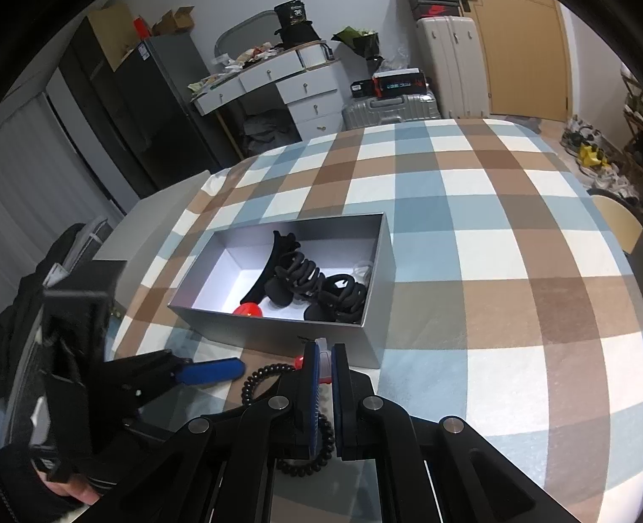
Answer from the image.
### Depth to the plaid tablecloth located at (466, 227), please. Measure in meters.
The depth is 0.231 m.

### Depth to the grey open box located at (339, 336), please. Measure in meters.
The depth is 0.144 m.

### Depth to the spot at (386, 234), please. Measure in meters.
The depth is 0.184 m.

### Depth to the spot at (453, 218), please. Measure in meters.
The depth is 0.244 m.

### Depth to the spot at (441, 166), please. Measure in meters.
The depth is 0.318 m.

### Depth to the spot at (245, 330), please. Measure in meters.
The depth is 0.183 m.

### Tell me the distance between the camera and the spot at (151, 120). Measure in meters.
About 1.488 m.

